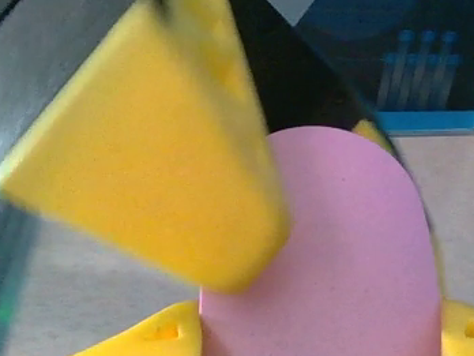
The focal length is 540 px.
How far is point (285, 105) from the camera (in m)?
0.164
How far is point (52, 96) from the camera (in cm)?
6.7
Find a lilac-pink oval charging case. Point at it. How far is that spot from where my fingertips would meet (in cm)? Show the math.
Where the fingertips would meet: at (324, 337), depth ≈ 9.3 cm
Lilac-pink oval charging case: at (322, 355), depth ≈ 8.4 cm
Forward = object depth − fingertip depth = 8.4 − 9.3 = -0.9 cm
Right of the fingertips ≈ -0.1 cm
Down from the fingertips ≈ -0.1 cm
Total distance = √(forward² + right² + down²) = √((-0.9)² + (-0.1)² + (-0.1)²) = 0.9 cm
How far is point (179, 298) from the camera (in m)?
0.518
